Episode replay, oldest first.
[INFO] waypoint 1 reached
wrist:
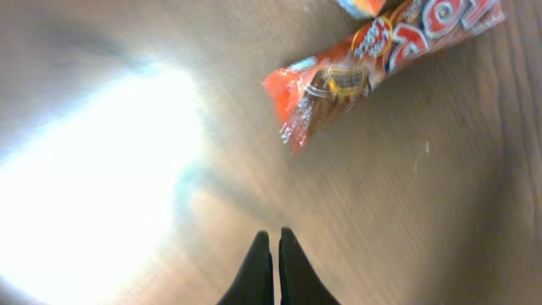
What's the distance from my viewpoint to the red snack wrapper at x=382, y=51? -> 17 centimetres
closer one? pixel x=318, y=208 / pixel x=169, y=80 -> Pixel x=169, y=80
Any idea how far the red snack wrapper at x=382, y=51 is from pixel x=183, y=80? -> 13 centimetres
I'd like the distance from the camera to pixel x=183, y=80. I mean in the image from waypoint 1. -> 17 centimetres
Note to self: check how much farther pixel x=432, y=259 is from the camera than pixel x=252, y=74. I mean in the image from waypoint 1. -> 8 centimetres
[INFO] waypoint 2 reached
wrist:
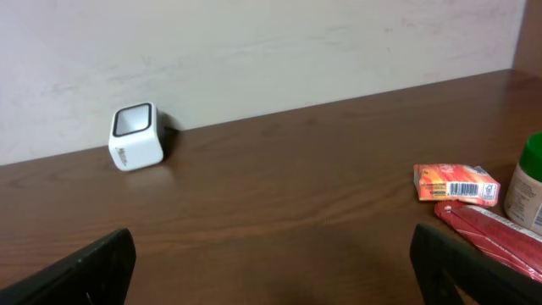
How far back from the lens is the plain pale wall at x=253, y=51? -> 53 centimetres
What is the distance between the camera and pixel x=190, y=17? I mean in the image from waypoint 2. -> 50 centimetres
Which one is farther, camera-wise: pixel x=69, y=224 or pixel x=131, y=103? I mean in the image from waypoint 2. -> Pixel x=131, y=103
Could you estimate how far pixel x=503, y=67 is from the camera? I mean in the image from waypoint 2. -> 58 centimetres
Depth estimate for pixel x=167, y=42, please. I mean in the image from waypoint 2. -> 52 centimetres
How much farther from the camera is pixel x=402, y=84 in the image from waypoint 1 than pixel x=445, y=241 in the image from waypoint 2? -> 12 centimetres
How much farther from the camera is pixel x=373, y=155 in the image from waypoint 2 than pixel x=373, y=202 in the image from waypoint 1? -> 18 centimetres
